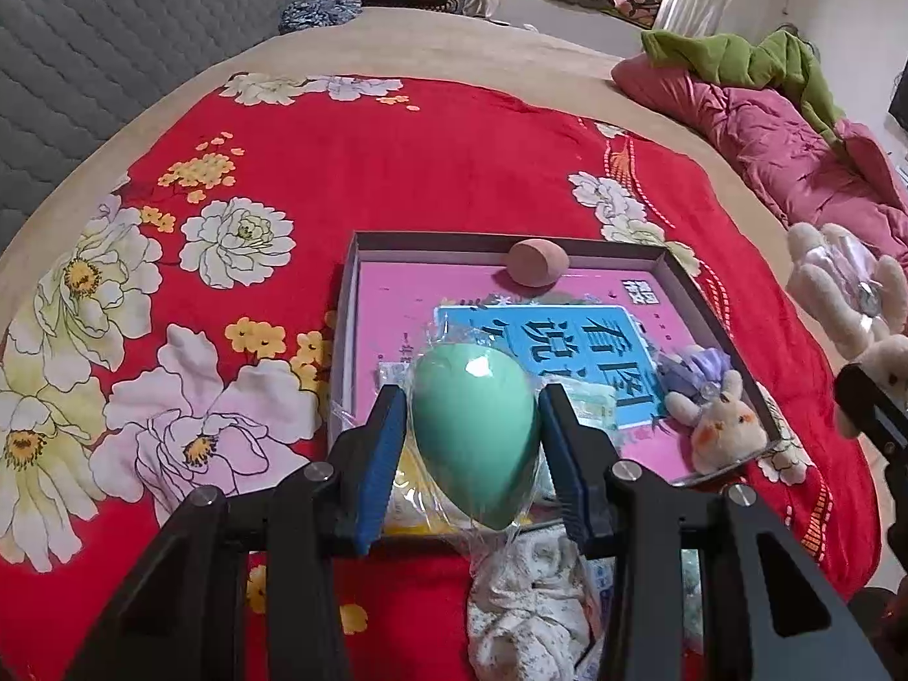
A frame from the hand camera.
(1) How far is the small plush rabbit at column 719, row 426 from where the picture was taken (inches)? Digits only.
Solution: 8.6
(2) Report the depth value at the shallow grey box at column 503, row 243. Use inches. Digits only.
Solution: 13.0
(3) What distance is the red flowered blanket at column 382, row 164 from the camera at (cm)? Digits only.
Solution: 40.7
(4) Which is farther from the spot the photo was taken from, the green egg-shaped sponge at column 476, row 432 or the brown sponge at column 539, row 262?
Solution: brown sponge
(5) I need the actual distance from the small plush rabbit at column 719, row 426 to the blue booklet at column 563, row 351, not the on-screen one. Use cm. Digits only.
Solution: 12.6
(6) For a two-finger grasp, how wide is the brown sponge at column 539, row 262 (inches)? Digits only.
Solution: 1.9
